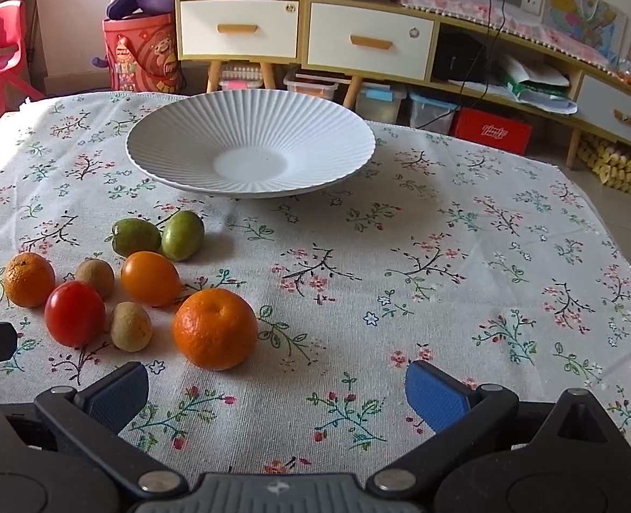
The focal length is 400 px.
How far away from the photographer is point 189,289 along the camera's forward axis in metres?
0.232

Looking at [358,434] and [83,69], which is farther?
[83,69]

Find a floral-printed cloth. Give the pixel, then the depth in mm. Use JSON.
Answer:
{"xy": [441, 251], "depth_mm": 293}

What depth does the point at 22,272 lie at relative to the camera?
0.193m

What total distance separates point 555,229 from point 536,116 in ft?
3.735

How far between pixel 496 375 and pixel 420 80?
3.596 ft

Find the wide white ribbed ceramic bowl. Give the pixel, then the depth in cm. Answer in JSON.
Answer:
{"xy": [250, 149], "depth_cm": 36.4}

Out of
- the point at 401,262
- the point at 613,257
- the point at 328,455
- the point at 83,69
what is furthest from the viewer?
the point at 83,69

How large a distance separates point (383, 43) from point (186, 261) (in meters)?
1.039

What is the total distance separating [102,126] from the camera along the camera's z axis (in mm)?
393

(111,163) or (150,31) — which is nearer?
(111,163)

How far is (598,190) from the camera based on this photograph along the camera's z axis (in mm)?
1188

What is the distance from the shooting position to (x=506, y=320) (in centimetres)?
24.6

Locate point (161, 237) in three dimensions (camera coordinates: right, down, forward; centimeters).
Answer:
(-10.0, -1.3, 24.6)

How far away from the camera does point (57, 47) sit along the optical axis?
4.153 feet

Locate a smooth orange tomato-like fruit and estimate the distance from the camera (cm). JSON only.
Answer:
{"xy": [150, 279], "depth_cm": 21.0}

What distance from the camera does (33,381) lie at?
16.8 cm

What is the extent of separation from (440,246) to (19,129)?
484 millimetres

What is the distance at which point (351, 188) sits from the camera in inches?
13.55

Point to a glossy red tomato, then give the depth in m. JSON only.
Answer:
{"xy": [75, 313], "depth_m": 0.180}

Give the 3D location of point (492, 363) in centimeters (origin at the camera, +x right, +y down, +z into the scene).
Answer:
(10.7, 6.2, 21.7)
